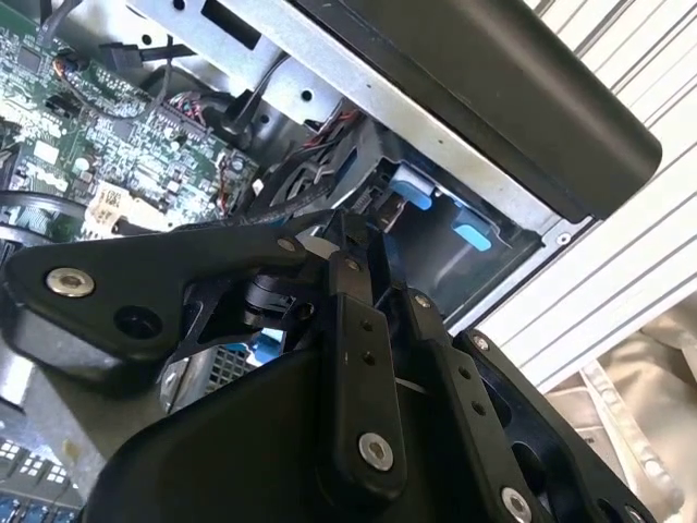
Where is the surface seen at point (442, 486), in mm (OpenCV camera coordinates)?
(16, 38, 71)

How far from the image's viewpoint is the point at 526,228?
152mm

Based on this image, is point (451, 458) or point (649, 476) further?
point (649, 476)

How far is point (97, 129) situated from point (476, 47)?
0.829 feet

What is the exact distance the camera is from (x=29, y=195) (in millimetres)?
171

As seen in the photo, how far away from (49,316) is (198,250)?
3.4 cm

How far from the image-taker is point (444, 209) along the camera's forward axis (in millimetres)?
239

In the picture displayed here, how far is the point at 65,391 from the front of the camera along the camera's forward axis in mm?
62

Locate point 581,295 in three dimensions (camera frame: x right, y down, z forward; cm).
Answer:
(21.4, 3.2, 39.1)

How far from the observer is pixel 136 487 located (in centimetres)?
5.1

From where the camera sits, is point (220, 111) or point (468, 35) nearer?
point (468, 35)

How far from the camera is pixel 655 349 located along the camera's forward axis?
0.667m

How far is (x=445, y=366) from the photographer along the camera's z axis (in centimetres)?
9.0

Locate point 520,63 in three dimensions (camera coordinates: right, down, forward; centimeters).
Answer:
(5.0, -5.6, 12.3)

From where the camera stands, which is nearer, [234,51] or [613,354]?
[234,51]

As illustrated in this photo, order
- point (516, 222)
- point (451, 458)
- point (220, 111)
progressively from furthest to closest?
point (220, 111) > point (516, 222) > point (451, 458)

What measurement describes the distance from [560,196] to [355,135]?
9.5 cm

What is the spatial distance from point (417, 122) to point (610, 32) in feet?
0.742

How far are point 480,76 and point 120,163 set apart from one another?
9.98 inches

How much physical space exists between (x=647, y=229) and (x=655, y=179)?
0.046 metres

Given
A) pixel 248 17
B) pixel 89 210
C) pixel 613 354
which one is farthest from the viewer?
pixel 613 354

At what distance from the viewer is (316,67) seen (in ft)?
0.396

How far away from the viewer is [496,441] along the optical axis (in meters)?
0.075
